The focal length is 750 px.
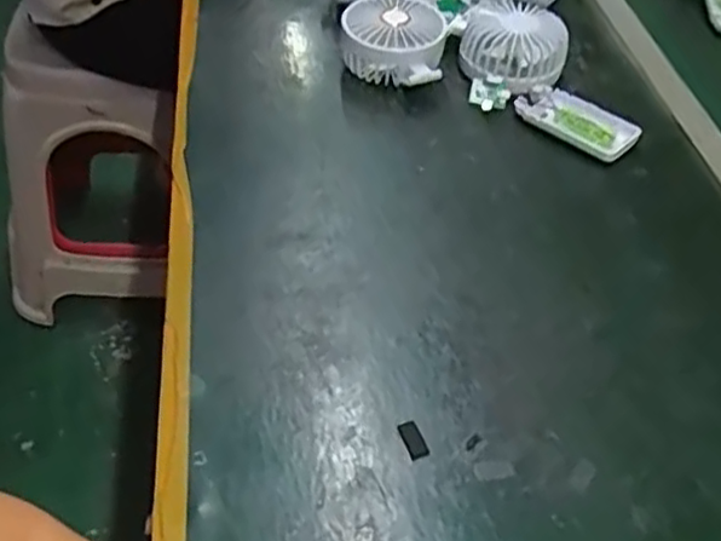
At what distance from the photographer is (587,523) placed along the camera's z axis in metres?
0.391

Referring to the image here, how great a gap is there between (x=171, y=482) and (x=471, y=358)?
0.191 m

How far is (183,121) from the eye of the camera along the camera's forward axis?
615 millimetres

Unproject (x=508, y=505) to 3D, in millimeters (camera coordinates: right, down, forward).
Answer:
(78, 123, 398)

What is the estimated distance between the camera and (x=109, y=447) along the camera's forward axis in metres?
1.146

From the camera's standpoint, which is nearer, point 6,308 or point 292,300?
point 292,300

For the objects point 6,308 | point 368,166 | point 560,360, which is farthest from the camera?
point 6,308

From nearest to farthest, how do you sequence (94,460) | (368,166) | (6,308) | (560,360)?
1. (560,360)
2. (368,166)
3. (94,460)
4. (6,308)

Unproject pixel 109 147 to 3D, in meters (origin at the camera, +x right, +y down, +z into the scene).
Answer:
(-0.507, -0.249, 1.503)

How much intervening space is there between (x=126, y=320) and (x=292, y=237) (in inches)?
31.98

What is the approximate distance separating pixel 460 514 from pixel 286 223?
0.244m

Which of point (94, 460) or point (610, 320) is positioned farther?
point (94, 460)

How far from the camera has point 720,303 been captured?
49.7 cm

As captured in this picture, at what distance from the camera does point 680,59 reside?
2.404ft

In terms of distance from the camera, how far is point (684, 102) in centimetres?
66.9

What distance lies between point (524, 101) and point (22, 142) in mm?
847

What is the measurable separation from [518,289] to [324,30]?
366 mm

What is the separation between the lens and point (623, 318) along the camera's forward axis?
484mm

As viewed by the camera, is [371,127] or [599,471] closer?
[599,471]

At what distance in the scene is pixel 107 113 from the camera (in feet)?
3.379

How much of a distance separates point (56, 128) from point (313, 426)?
81.7cm

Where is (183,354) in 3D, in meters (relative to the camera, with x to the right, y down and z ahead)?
(-0.106, 0.050, 0.444)

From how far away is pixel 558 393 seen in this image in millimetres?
446
